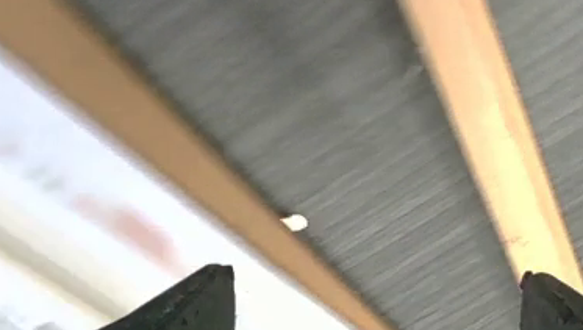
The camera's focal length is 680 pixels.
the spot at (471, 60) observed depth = 7 in
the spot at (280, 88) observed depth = 8 in
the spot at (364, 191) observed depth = 8 in
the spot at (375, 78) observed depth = 8 in
